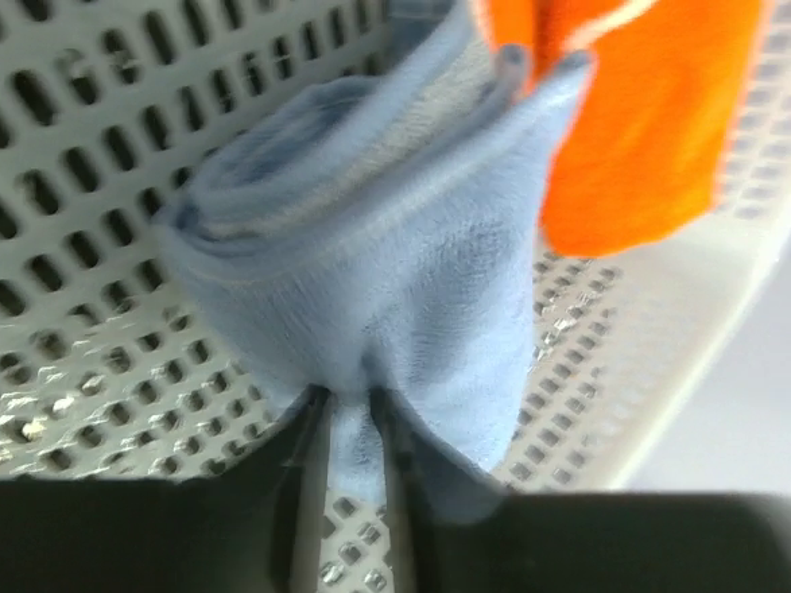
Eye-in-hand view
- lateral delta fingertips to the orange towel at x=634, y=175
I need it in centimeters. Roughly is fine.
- 10 cm right.
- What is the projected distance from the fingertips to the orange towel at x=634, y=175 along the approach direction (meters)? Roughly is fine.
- Approximately 0.09 m.
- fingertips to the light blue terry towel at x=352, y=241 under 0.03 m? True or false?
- False.
